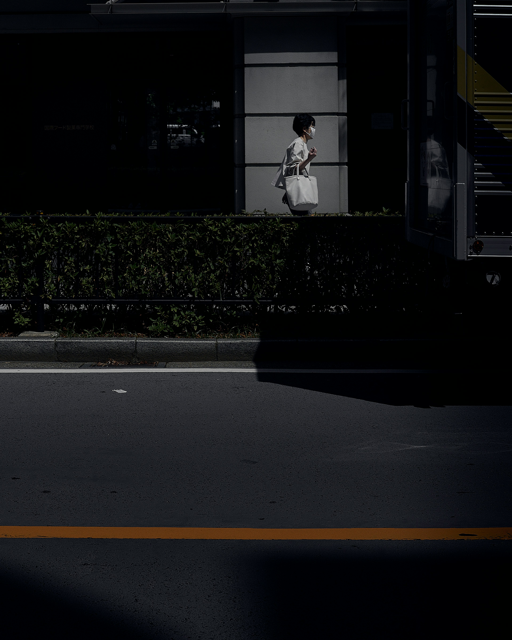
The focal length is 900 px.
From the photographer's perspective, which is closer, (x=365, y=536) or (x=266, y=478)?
(x=365, y=536)

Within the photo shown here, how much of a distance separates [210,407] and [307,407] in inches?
28.3

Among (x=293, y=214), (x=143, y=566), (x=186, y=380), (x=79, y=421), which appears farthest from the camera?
(x=293, y=214)

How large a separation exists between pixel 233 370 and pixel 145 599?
4.31 metres

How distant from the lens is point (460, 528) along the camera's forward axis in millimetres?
4340

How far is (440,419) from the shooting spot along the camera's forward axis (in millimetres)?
6301

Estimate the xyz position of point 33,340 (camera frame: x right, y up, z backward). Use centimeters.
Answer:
(-202, -18, -815)

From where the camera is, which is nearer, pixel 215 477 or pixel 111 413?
pixel 215 477

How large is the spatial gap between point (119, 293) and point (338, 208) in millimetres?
6723

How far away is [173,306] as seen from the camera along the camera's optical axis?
8.67 metres

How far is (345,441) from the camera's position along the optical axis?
5801 millimetres

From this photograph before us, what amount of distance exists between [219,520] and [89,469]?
3.65 feet

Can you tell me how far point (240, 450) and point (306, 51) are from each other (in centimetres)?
1016

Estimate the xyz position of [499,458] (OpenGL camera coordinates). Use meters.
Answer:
(1.47, -0.83, -5.42)

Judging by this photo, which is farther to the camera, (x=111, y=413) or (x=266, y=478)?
(x=111, y=413)

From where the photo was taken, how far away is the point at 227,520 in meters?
4.44

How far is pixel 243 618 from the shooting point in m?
3.46

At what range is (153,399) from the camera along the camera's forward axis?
6.86 m

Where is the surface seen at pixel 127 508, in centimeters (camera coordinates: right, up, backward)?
(-66, -97, -461)

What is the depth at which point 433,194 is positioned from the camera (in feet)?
25.0

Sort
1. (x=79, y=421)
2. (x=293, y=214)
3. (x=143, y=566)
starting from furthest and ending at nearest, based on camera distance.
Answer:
(x=293, y=214)
(x=79, y=421)
(x=143, y=566)

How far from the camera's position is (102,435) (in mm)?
5902

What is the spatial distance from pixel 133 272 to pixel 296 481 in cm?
417
